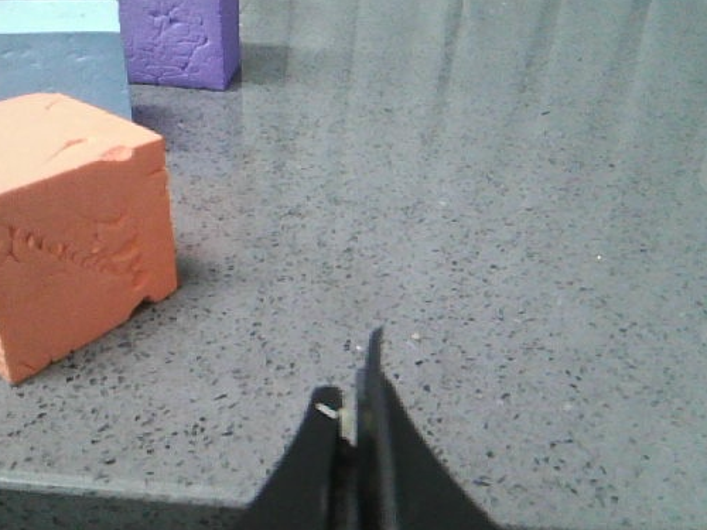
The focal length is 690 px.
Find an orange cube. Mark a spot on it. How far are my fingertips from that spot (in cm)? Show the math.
Where the fingertips would meet: pixel (359, 437), depth ≈ 11.7 cm
Orange cube: pixel (37, 226), depth ≈ 19.2 cm
Forward = object depth − fingertip depth = 19.2 − 11.7 = 7.5 cm
Right of the fingertips ≈ -8.6 cm
Down from the fingertips ≈ -3.7 cm
Distance = √(forward² + right² + down²) = √(7.5² + (-8.6)² + (-3.7)²) = 12.0 cm
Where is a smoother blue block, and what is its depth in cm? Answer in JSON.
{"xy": [54, 54], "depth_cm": 30.5}
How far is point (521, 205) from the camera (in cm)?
31.7
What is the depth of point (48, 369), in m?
0.212
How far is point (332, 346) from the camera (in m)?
0.227
